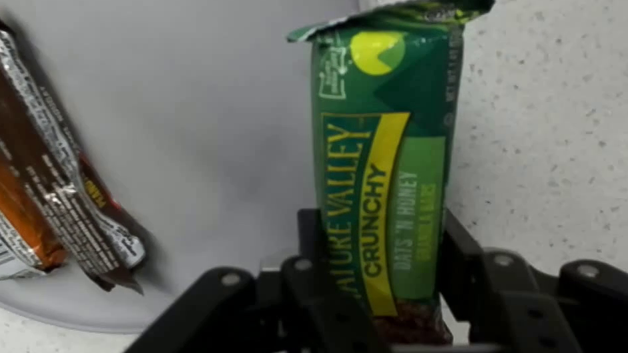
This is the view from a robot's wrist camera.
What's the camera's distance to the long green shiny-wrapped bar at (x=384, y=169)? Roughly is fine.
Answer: In camera coordinates, the long green shiny-wrapped bar at (x=384, y=169) has a depth of 5 inches.
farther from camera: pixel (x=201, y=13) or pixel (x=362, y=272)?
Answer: Out of pixel (x=201, y=13) and pixel (x=362, y=272), the one further from the camera is pixel (x=201, y=13).
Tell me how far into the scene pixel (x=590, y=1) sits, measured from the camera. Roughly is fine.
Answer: Pixel (x=590, y=1) has a depth from the camera of 8 inches.
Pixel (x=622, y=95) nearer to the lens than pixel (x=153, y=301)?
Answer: Yes.
